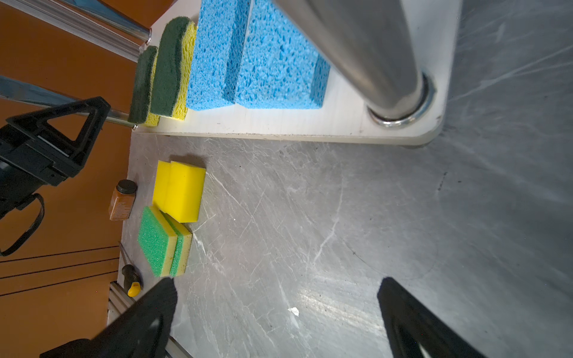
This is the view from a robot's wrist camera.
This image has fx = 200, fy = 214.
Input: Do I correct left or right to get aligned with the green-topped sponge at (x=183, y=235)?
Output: left
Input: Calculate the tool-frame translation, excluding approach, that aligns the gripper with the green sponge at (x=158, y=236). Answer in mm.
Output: 195 to the left and 147 down
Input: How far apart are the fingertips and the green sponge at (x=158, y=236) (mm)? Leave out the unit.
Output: 310
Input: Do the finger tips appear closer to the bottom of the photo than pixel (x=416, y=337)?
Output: no
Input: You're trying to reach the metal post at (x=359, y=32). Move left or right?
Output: right
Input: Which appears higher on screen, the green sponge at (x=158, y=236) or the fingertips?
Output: the green sponge at (x=158, y=236)
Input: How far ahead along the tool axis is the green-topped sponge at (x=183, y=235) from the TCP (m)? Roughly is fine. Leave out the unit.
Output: 0.20
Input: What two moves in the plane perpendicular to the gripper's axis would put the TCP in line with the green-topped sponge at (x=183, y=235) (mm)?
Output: 156 to the left and 150 down
